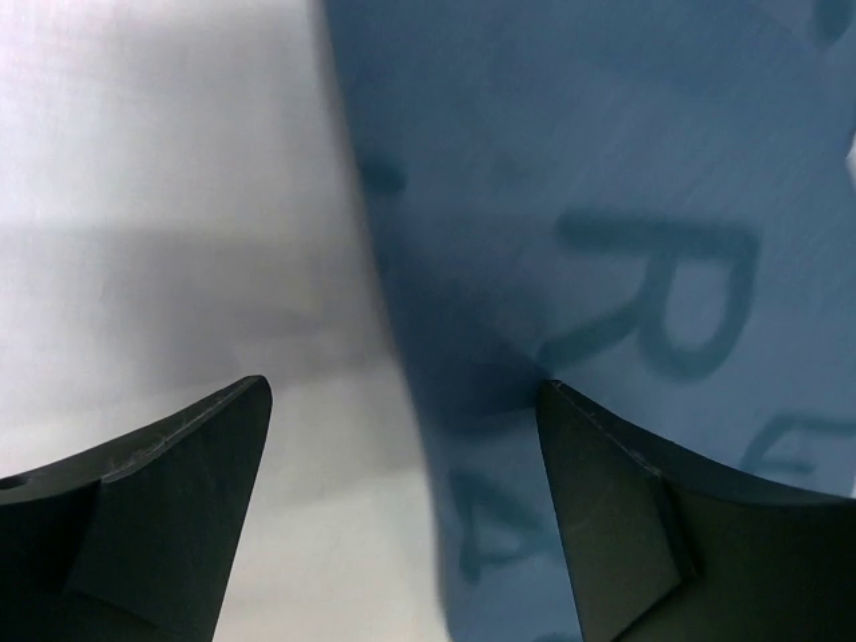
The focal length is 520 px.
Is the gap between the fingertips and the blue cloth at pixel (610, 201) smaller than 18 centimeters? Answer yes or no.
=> Yes.
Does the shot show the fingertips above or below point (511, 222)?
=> Below.
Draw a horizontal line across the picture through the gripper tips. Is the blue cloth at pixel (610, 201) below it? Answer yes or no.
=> No.
